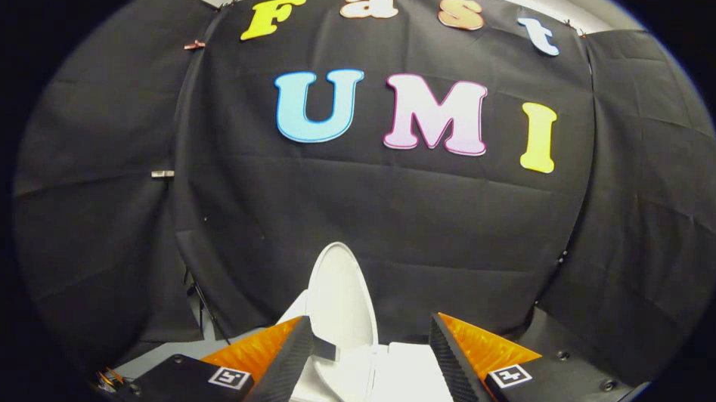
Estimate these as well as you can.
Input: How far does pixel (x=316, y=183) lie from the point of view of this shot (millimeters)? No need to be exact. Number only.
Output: 901
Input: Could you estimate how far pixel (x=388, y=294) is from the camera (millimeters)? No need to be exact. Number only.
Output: 977
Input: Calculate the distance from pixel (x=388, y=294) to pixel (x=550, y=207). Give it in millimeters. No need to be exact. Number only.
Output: 825
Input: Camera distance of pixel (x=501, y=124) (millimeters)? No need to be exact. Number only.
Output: 739
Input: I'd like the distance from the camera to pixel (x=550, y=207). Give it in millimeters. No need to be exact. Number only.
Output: 769
